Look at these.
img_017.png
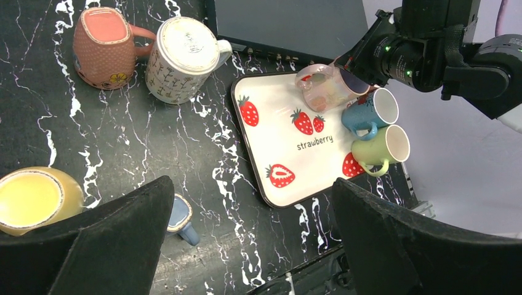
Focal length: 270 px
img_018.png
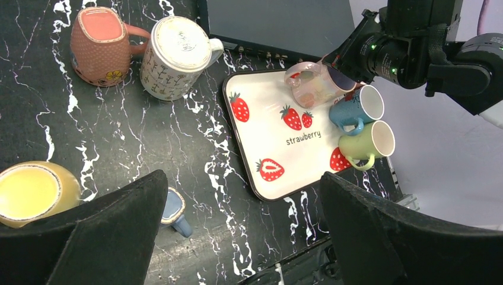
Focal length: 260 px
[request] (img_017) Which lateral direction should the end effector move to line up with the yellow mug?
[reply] left
